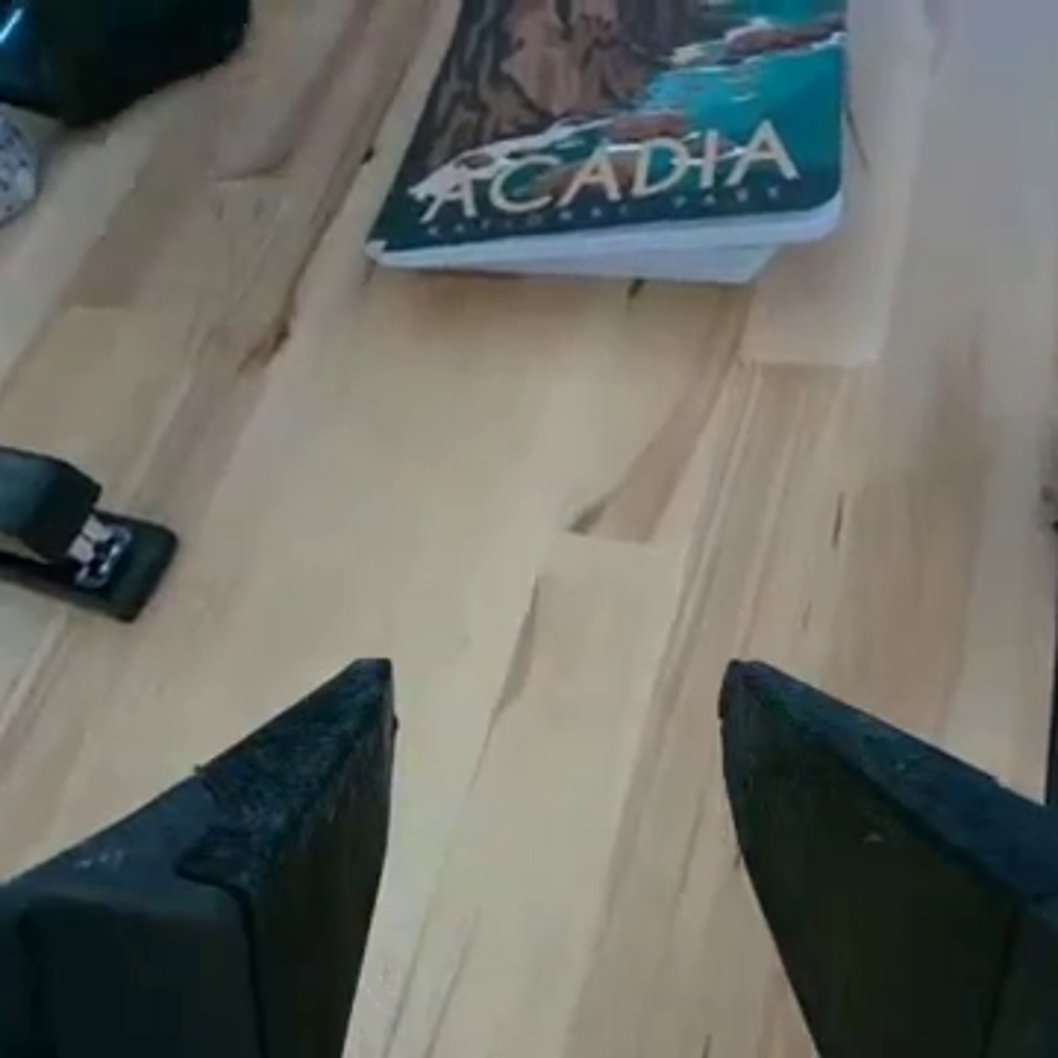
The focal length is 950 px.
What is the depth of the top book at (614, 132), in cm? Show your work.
Physical size ≈ 15.5 cm
Opposite edges: (418, 132), (839, 132)
Apparent size = 839 − 418 = 421 px
Distance from the camera = focal length × physical size / apparent size = 950 × 15.5 / 421 = 35.0 cm
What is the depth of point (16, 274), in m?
0.471
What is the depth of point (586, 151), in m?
0.332
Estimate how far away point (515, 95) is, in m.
0.362
